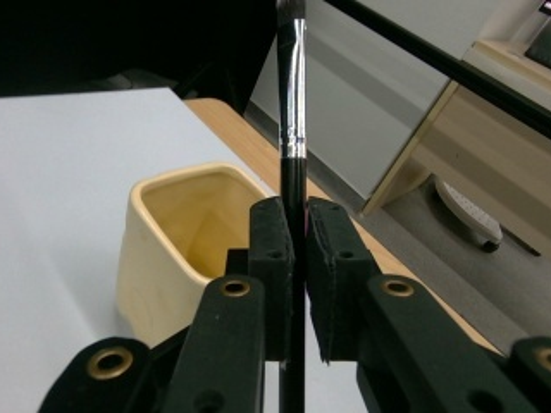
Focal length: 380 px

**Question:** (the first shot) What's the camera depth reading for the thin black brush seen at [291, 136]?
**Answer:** 8.9 centimetres

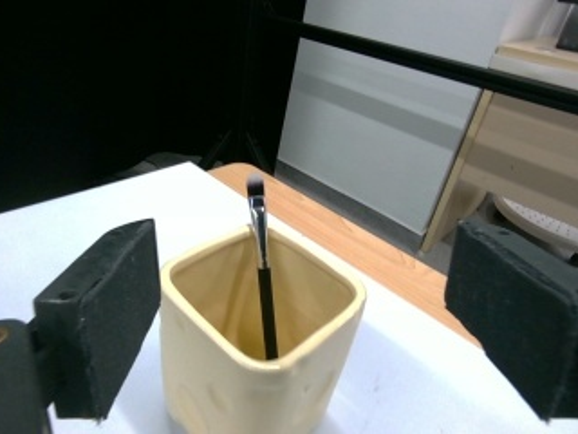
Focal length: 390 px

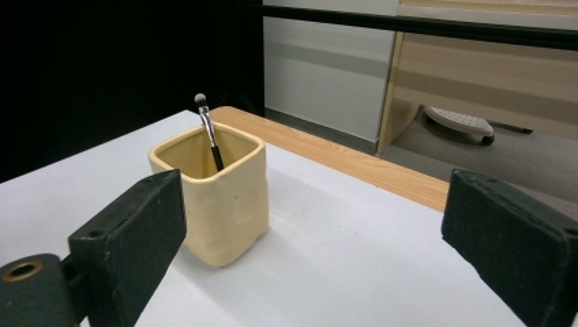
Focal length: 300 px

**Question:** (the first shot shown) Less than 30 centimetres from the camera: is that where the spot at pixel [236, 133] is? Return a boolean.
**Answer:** False

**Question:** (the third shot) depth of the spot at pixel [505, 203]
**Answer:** 6.5 centimetres

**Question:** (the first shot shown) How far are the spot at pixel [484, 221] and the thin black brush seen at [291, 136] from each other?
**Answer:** 185.3 centimetres

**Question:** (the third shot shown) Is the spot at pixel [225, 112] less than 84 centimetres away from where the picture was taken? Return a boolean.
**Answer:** True

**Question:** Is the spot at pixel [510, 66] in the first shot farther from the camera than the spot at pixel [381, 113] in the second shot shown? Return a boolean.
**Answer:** False

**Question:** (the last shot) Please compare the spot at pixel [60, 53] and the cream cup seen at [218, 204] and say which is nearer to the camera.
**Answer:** The cream cup seen at [218, 204]

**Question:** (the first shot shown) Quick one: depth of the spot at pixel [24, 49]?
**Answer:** 108.7 centimetres

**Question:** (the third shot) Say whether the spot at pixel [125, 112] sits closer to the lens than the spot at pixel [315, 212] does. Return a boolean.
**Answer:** False

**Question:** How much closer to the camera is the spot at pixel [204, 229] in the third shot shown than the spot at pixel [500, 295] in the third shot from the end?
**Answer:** 127.9 centimetres

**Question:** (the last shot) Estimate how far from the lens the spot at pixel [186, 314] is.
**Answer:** 24.7 centimetres

